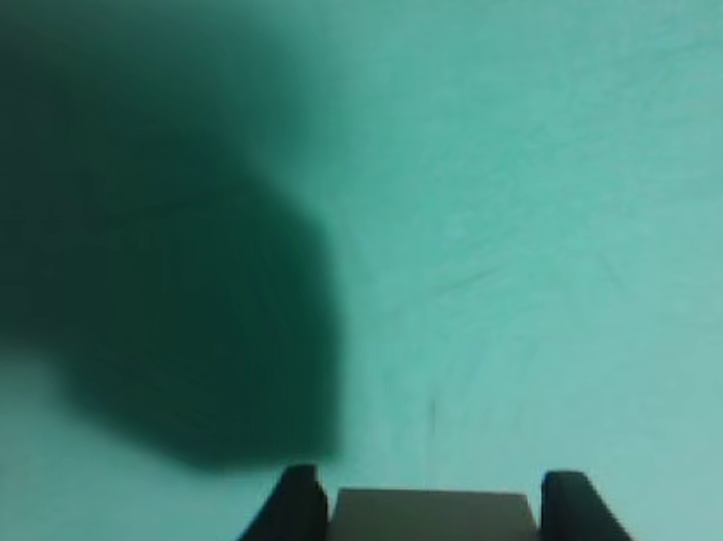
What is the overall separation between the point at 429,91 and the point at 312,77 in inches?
0.90

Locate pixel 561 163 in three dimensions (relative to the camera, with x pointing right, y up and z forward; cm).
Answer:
(4.1, 2.2, 17.0)

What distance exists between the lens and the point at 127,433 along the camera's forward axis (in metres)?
0.166

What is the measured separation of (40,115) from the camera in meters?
0.157

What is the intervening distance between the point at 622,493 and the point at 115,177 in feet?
0.411

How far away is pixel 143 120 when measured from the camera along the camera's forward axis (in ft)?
0.523

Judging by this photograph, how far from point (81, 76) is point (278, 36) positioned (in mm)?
36

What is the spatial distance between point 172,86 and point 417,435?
0.084 m

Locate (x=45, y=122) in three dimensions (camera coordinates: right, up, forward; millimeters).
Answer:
(-56, 26, 158)

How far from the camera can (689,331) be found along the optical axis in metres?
0.181

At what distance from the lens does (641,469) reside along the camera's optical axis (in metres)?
0.184

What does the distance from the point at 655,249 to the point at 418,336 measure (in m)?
0.055

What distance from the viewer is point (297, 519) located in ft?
0.332

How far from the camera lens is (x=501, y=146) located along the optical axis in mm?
168

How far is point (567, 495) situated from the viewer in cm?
10.6

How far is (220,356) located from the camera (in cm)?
16.6

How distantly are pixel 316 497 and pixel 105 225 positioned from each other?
7.5 cm

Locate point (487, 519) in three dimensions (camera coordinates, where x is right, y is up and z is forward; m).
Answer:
(0.019, -0.037, 0.123)
